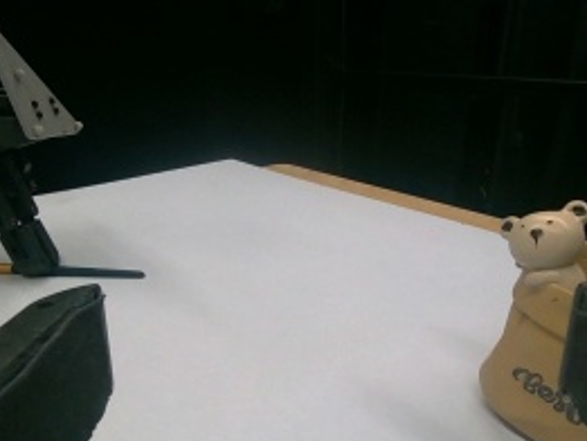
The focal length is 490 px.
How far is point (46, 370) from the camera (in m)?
0.068
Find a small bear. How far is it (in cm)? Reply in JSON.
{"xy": [543, 235], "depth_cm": 19.1}
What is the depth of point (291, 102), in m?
1.583
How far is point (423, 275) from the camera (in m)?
0.383
